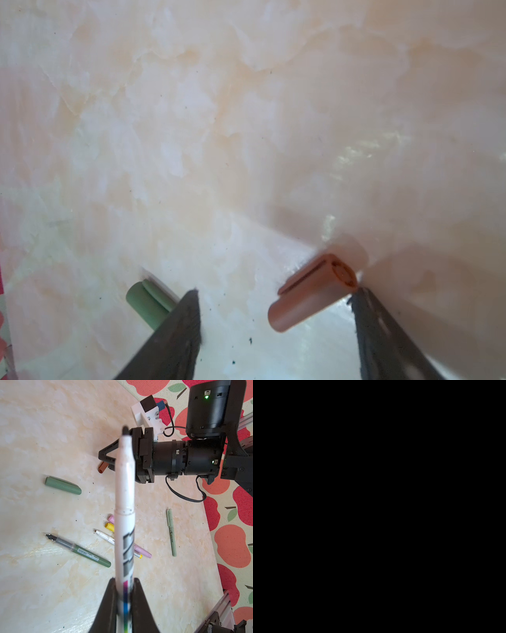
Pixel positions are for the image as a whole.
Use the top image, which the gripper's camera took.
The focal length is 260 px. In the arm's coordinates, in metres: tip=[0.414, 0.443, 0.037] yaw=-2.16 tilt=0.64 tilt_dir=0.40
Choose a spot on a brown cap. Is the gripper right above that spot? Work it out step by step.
Brown cap: pixel (312, 294)
Going straight down, the gripper lands at: (294, 279)
Gap right in the picture: about 0.010 m
Gap up in the picture: about -0.001 m
Picture right, in the arm's axes = (cos(yaw), sin(yaw)) = (cos(-2.16), sin(-2.16)) = (-0.556, -0.831)
Picture up, in the arm's axes = (-sin(yaw), cos(yaw)) = (0.831, -0.556)
Move = gap right * picture right + gap up * picture up = 0.010 * (-0.556, -0.831) + (-0.001) * (0.831, -0.556) = (-0.006, -0.008) m
New position = tip + move = (0.414, 0.443) + (-0.006, -0.008) = (0.408, 0.435) m
Length of the move = sqrt((-0.006)^2 + (-0.008)^2) = 0.010 m
Lined up (within 0.02 m)? 0.010 < 0.02, so yes
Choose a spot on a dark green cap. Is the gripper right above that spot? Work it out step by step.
Dark green cap: pixel (145, 302)
Going straight down, the gripper lands at: (294, 279)
Gap right in the picture: about -0.099 m
Gap up in the picture: about -0.042 m
Picture right, in the arm's axes = (cos(yaw), sin(yaw)) = (cos(-2.16), sin(-2.16)) = (-0.556, -0.831)
Picture up, in the arm's axes = (-sin(yaw), cos(yaw)) = (0.831, -0.556)
Move = gap right * picture right + gap up * picture up = -0.099 * (-0.556, -0.831) + (-0.042) * (0.831, -0.556) = (0.020, 0.106) m
New position = tip + move = (0.414, 0.443) + (0.020, 0.106) = (0.434, 0.549) m
Length of the move = sqrt(0.020^2 + 0.106^2) = 0.108 m
Lined up (within 0.02 m)? 0.108 >= 0.02, so no
